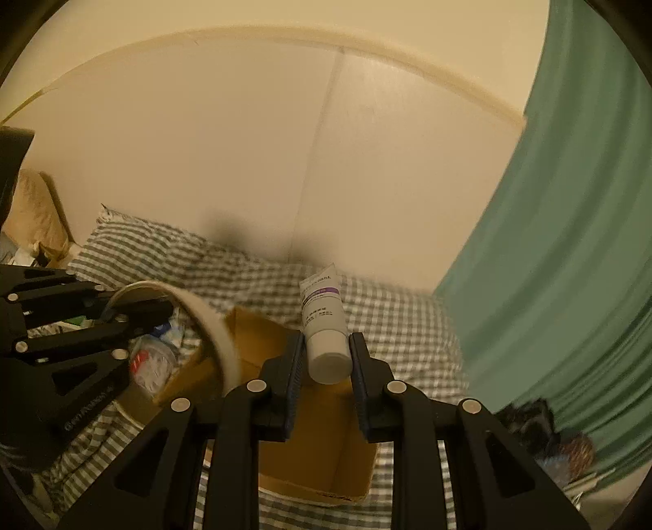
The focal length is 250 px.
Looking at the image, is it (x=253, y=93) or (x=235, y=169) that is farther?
(x=235, y=169)

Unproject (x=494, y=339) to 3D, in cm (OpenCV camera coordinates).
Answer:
(56.2, 22.3, 68.0)

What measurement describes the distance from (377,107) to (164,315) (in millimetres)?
368

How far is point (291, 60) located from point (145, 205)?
439 millimetres

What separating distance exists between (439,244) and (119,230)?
672 millimetres

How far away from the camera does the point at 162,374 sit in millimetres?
286

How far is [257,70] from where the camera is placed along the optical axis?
28.1cm

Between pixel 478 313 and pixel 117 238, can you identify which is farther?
pixel 478 313

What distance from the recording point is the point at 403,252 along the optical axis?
1.540 ft

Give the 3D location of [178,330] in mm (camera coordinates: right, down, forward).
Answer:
(-245, 96, 358)

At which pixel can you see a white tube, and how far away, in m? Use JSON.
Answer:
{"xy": [323, 322], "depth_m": 0.128}

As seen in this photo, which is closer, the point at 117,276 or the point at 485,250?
the point at 117,276

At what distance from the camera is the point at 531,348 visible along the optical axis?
2.244ft

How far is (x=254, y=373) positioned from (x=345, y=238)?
0.283 metres

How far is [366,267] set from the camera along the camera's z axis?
50.1cm

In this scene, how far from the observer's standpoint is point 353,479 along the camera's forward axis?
0.197 metres

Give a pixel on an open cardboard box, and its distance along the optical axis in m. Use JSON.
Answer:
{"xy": [309, 440], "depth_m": 0.285}

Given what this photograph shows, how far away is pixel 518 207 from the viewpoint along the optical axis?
1.320 ft

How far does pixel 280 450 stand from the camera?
26.3cm
